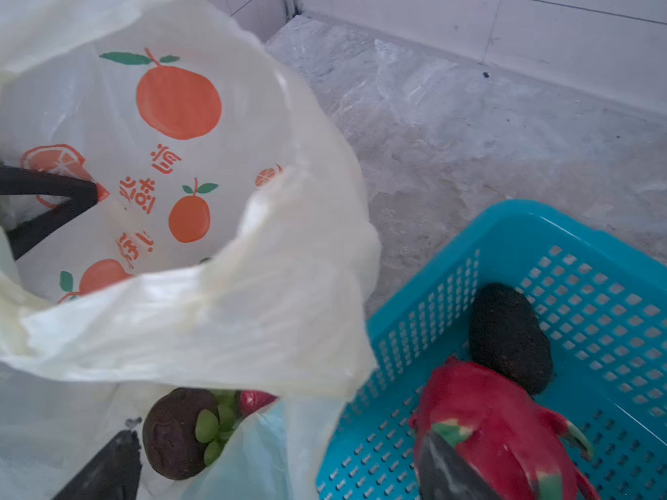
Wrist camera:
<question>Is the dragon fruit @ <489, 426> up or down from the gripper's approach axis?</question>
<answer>In the tool frame, pointing straight at the dragon fruit @ <489, 426> requires the gripper to move down.</answer>
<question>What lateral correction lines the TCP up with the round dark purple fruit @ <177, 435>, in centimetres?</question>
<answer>7.9 centimetres left, roughly.</answer>
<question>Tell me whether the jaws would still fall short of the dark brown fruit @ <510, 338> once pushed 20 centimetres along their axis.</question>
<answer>no</answer>
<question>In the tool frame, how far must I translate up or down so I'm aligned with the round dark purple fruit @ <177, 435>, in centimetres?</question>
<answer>It's 13.1 centimetres down.</answer>
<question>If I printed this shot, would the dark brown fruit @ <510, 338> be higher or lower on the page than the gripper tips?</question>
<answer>In the shot, the dark brown fruit @ <510, 338> appears higher than the gripper tips.</answer>
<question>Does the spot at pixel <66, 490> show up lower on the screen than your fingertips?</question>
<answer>Yes.</answer>
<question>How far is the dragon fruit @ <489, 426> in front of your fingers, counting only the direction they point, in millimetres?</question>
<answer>Looks like 81 millimetres.</answer>
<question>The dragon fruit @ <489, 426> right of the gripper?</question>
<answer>yes</answer>
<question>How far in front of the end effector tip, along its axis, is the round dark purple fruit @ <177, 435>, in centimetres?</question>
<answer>9.8 centimetres ahead.</answer>
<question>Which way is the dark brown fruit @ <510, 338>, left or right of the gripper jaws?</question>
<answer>I'd say right.</answer>
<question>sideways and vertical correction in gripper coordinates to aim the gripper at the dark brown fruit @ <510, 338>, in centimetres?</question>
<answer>Move the gripper 17.8 centimetres right and 8.8 centimetres down.</answer>
